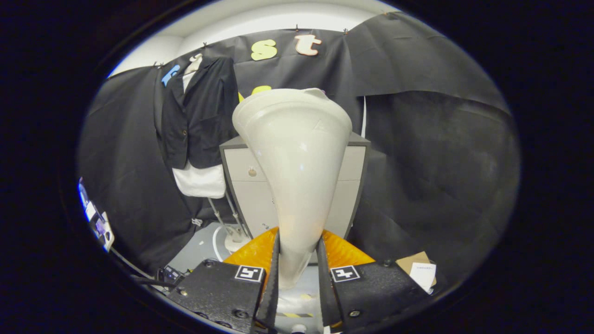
what is distance of pixel (351, 254) to the camera
Give it in centimetres.
Answer: 9
Check whether the distance from the camera to pixel (250, 250) exceeds 6 cm. Yes or no?
Answer: Yes.
Is pixel (314, 80) nearer than 93 cm to the camera or not? Yes or no?
Answer: Yes.
Straight-line distance, pixel (267, 260) to pixel (314, 80)? Give it in centimetres.
Answer: 67
How far is pixel (259, 269) from pixel (351, 254)? Give it in centimetres.
Answer: 6
